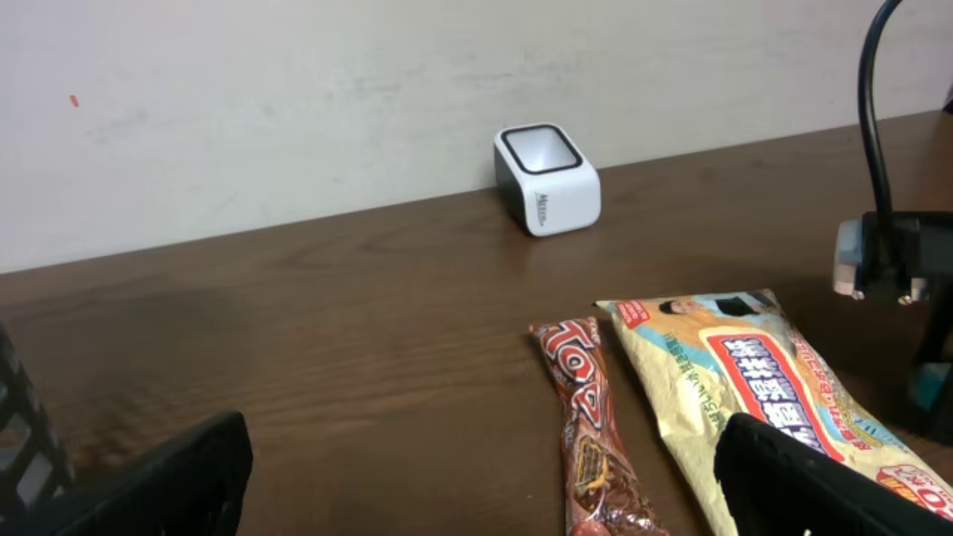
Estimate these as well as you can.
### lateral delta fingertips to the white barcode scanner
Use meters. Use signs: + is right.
+0.069

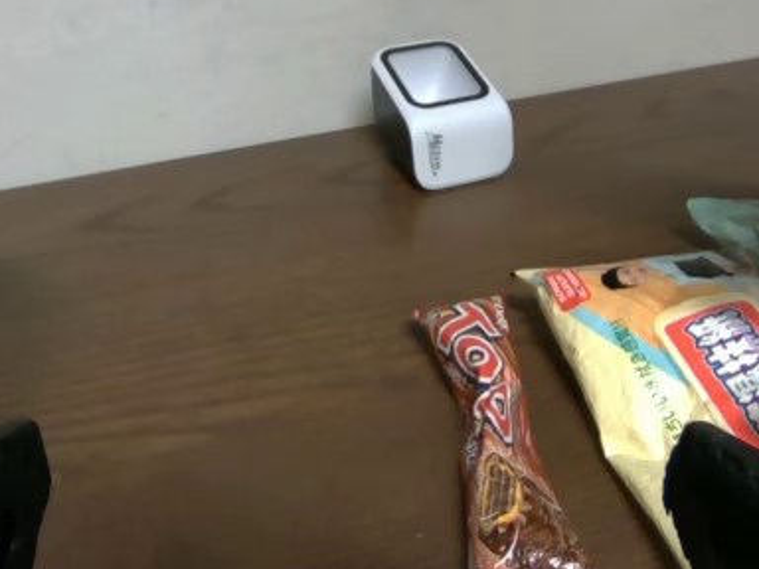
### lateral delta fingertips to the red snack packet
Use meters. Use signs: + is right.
+0.064

